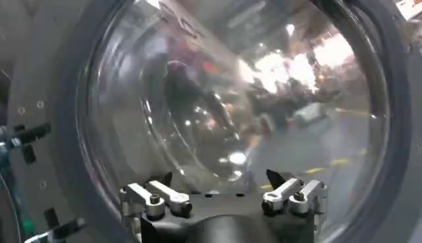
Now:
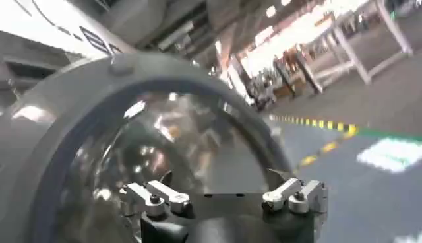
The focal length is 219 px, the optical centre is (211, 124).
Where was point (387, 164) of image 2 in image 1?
out of view
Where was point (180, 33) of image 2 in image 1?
[251, 12]
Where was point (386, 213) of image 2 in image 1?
out of view
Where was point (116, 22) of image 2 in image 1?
out of view
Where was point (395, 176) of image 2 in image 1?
out of view
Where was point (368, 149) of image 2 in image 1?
out of view
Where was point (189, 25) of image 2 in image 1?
[261, 5]
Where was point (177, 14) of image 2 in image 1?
out of view
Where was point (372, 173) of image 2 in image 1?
out of view
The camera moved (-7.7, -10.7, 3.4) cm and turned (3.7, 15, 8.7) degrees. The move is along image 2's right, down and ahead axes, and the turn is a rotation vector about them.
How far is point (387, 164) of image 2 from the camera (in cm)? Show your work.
Match in image 1: out of view, so can't triangulate
Depth by eye ≈ 108.8 cm
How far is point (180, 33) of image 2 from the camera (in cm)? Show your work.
Match in image 1: (251, 12)
Lens distortion: small
With the camera's turn undone = (251, 12) rotated by (-3.7, -15, -8.7) degrees = (177, 29)
Shift in y = 29 - 33 = -4 px, too small to triangulate
Depth by eye ≈ 617.0 cm
